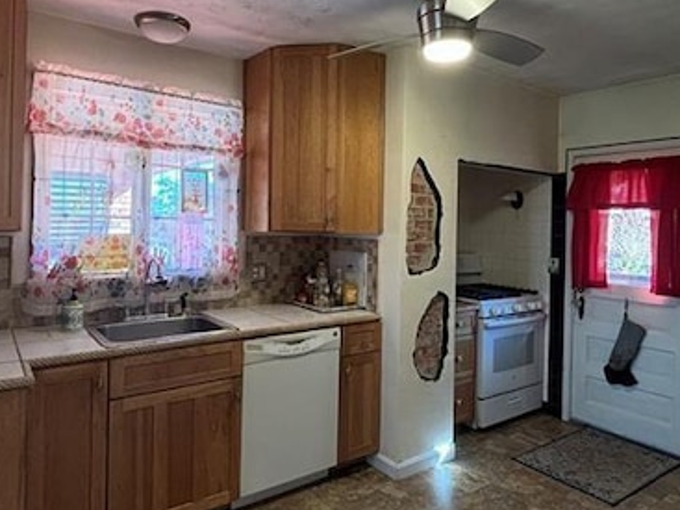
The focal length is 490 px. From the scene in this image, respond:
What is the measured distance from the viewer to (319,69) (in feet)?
8.89

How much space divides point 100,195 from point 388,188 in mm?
1595

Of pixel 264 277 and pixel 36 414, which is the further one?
pixel 264 277

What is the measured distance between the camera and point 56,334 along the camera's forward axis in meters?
2.26

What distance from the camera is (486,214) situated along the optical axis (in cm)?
441

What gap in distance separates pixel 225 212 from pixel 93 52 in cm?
109

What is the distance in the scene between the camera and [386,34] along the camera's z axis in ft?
8.39

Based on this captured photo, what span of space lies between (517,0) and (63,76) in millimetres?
2156

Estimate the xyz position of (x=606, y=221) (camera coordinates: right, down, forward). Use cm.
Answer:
(187, -25, 358)

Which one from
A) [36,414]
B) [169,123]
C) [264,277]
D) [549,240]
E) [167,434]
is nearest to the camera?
[36,414]

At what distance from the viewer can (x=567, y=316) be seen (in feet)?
12.7

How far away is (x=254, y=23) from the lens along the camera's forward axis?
7.78 feet

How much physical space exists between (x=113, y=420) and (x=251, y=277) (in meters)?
1.22

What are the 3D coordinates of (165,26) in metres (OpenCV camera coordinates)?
(-0.82, -1.07, 2.21)

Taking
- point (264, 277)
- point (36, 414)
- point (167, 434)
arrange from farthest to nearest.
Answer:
point (264, 277) → point (167, 434) → point (36, 414)

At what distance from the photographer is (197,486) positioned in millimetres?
2339

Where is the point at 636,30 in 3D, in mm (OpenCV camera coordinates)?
(1474, -1130, 2478)

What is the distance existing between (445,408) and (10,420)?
2.37 metres

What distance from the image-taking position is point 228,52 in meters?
2.81

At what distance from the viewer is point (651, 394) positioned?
346 centimetres

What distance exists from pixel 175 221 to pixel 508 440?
263cm

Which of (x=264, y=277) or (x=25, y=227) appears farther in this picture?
(x=264, y=277)

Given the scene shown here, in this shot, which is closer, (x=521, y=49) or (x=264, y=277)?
(x=521, y=49)
